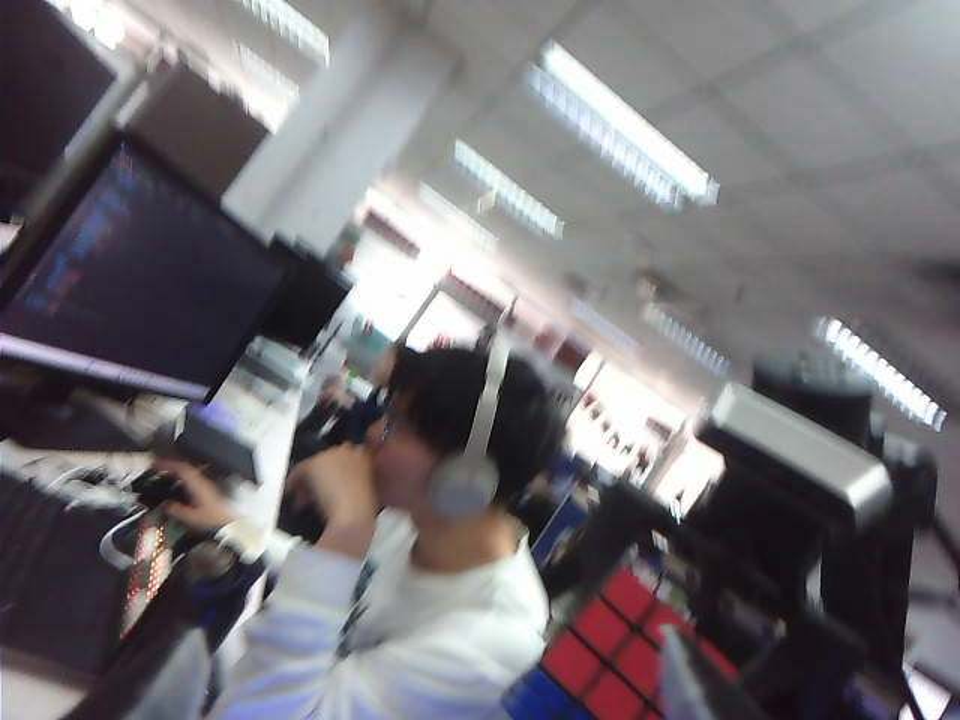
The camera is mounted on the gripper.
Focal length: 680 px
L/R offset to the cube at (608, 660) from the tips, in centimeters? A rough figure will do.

right: 5

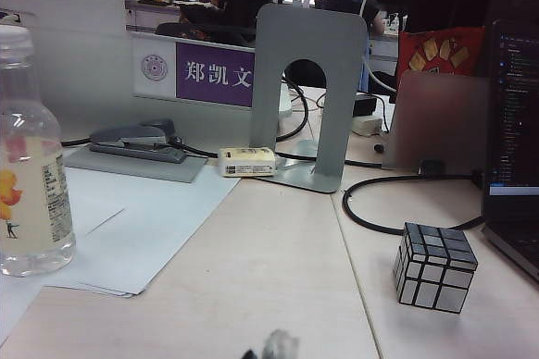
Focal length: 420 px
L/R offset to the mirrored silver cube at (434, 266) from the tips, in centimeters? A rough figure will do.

right: 13

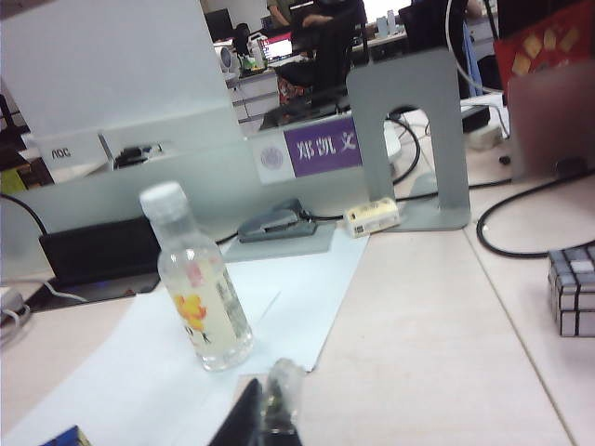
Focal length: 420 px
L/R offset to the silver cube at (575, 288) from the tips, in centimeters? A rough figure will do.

right: 24

